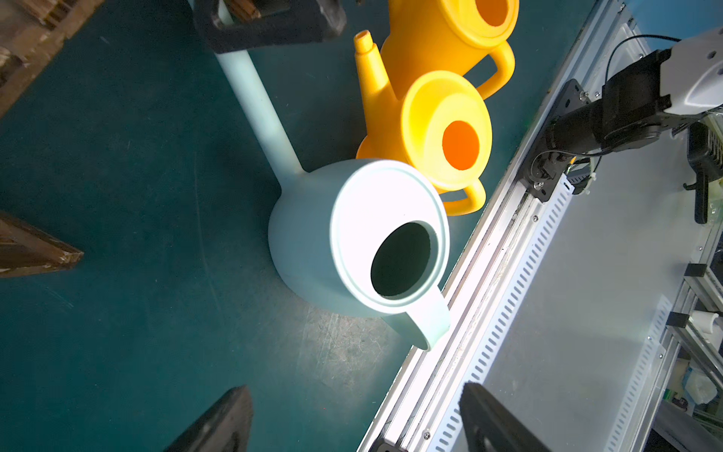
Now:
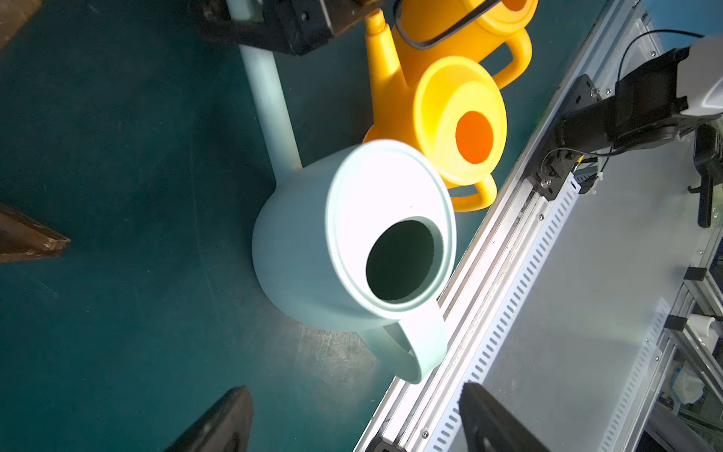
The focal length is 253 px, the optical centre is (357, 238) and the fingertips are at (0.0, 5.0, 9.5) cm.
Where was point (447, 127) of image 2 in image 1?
[433, 136]
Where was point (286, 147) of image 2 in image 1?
[286, 157]
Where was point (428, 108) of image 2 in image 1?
[415, 119]
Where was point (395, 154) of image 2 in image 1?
[392, 172]
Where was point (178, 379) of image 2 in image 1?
[184, 383]
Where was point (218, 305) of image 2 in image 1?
[222, 311]
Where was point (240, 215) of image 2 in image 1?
[243, 224]
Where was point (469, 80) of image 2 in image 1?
[453, 92]
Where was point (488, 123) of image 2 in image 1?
[473, 131]
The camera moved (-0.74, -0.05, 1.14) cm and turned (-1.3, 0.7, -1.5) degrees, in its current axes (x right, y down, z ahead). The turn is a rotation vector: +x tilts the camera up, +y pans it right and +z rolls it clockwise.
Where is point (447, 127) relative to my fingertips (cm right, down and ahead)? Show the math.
In image 1: (433, 136)
Lens distortion: small
Corrected for the turn = (433, 136) rotated by (1.3, -0.7, 1.5) degrees = (433, 132)
Parallax in x = 433 - 447 = -14 px
Pixels from centre = 433 - 357 = 76 px
Depth = (focal length * move right - pixels from centre * move ahead) / parallax = (253 * (-0.74) - 76 * 1.14) / (-14) = (-187.22 - 86.64) / (-14) = -273.86 / (-14) = 19.6 cm
Right of the camera ~ 6.9 cm
Down from the camera ~ -8.1 cm
Offset = (right, down, depth) - fingertips = (6.9, -8.1, 19.6) - (0.0, 5.0, 9.5) = (6.9, -13.1, 10.1) cm
Between the fingers? no
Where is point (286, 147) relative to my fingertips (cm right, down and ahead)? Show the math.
In image 1: (286, 157)
Lens distortion: small
Corrected for the turn = (286, 157) rotated by (1.3, -0.7, 1.5) degrees = (284, 148)
Parallax in x = 284 - 286 = -2 px, too small to triangulate
Estimated depth ~ 19.8 cm
Right of the camera ~ -5.6 cm
Down from the camera ~ -6.7 cm
Offset = (right, down, depth) - fingertips = (-5.6, -6.7, 19.8) - (0.0, 5.0, 9.5) = (-5.6, -11.7, 10.3) cm
Between the fingers? no
